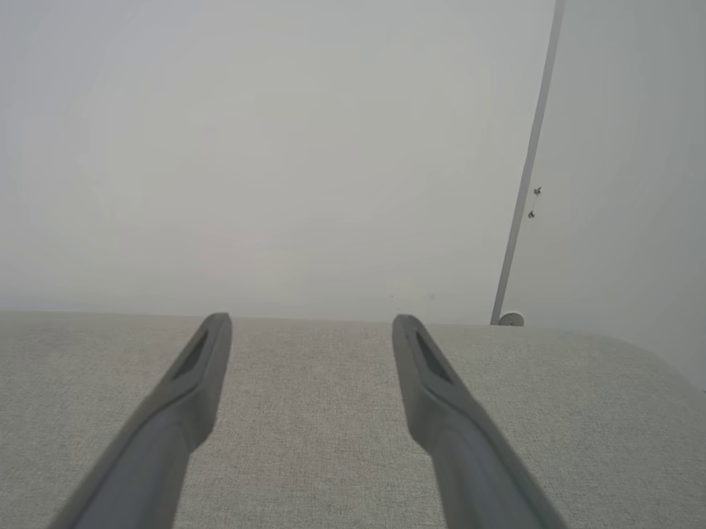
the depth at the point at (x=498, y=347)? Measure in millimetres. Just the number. 461
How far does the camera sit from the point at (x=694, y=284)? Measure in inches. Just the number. 29.1
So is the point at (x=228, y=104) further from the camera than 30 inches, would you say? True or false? false
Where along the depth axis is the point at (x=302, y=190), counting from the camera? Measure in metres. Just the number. 0.585
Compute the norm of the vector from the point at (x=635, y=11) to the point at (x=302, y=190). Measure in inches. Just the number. 19.7
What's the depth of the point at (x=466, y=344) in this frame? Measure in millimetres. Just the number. 459
